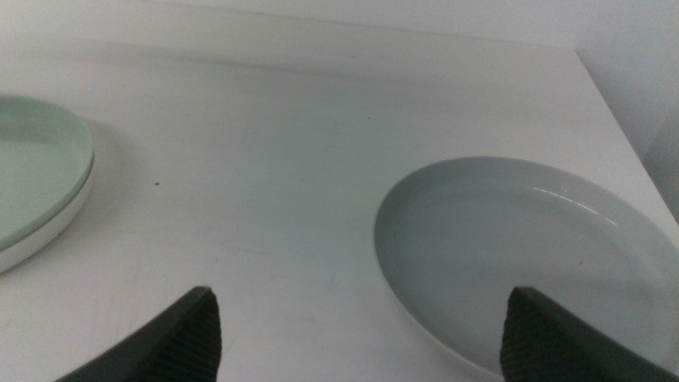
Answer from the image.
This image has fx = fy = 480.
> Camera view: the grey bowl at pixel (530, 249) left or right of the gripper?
Looks like right.
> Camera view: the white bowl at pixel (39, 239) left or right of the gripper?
Looks like left.
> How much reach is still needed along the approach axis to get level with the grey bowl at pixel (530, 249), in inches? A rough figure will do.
7 in forward.
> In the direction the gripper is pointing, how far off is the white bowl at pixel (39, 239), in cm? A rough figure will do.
16 cm in the pointing direction.
